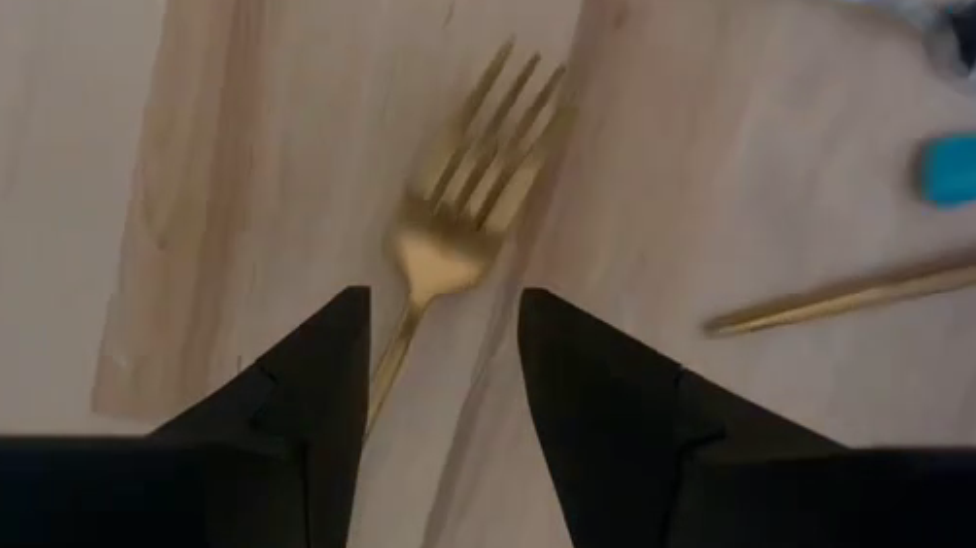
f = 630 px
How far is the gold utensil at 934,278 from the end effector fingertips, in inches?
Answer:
roughly 5.7in
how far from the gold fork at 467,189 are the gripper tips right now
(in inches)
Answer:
roughly 2.1in
